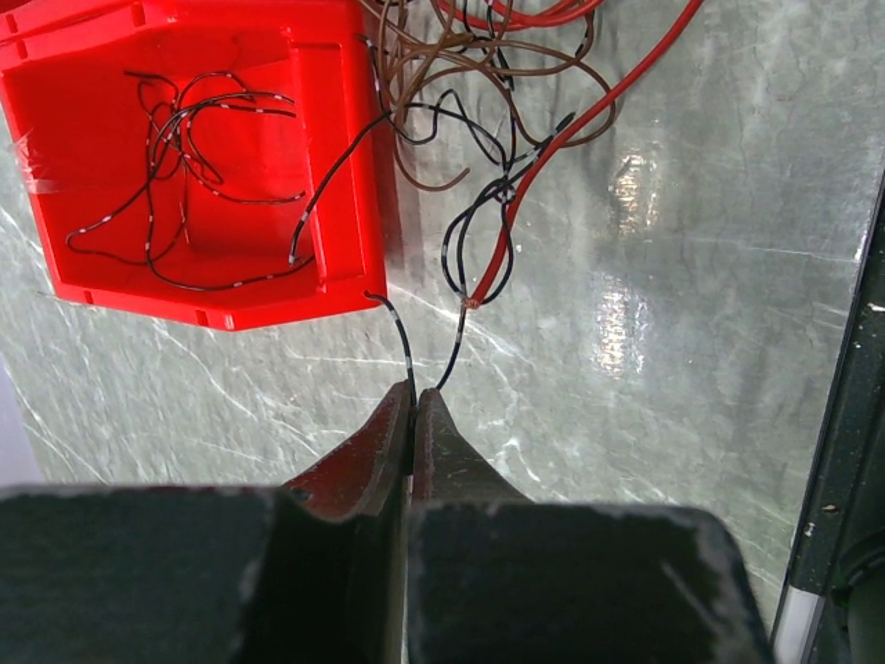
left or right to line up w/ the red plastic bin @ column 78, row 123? Left
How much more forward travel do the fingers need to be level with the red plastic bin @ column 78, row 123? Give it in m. 0.173 m
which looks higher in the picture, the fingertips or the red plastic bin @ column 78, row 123 The red plastic bin @ column 78, row 123
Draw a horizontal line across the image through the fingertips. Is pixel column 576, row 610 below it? Yes
